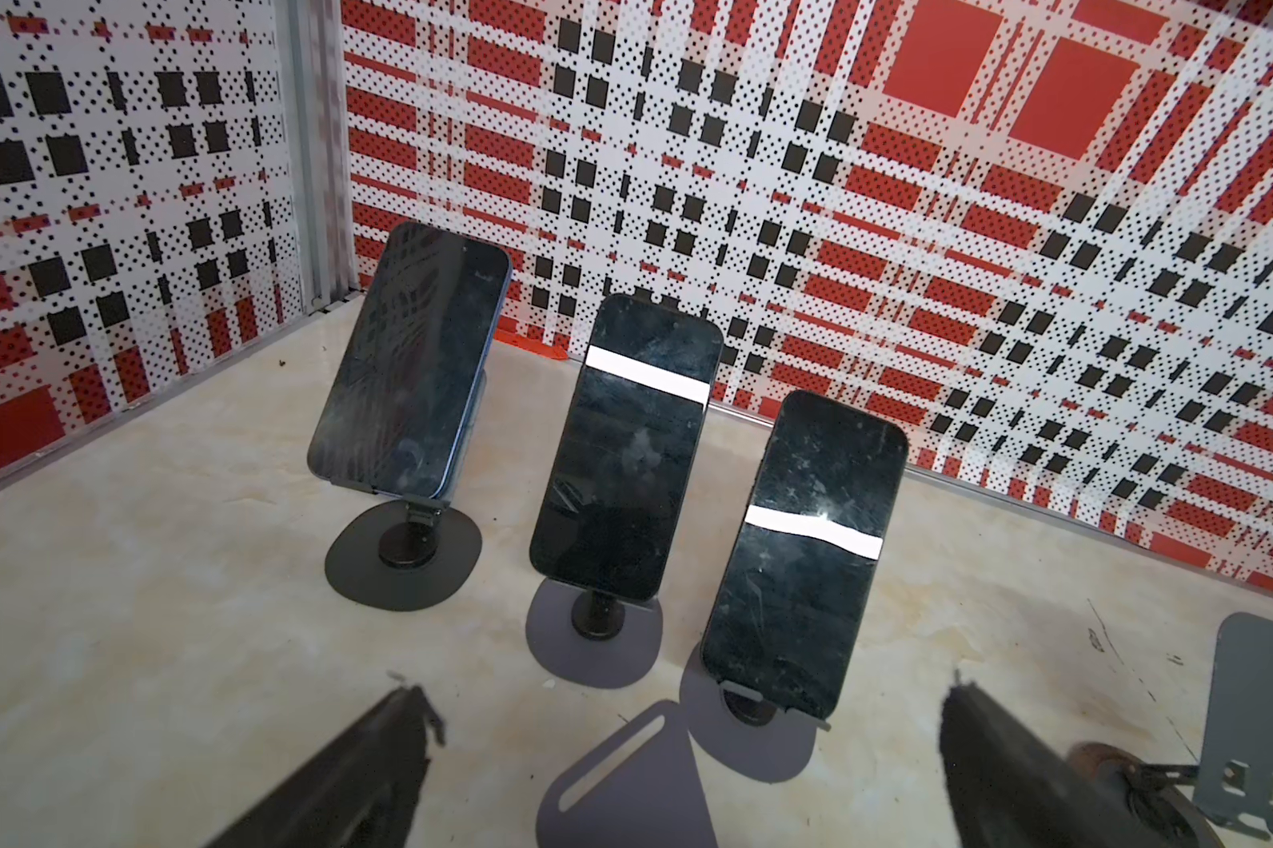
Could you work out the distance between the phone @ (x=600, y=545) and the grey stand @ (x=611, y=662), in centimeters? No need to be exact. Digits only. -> 8
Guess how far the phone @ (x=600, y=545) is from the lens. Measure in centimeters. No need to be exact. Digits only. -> 28
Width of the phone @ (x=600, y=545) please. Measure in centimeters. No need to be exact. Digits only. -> 7
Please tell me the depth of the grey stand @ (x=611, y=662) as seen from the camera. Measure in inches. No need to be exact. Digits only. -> 13
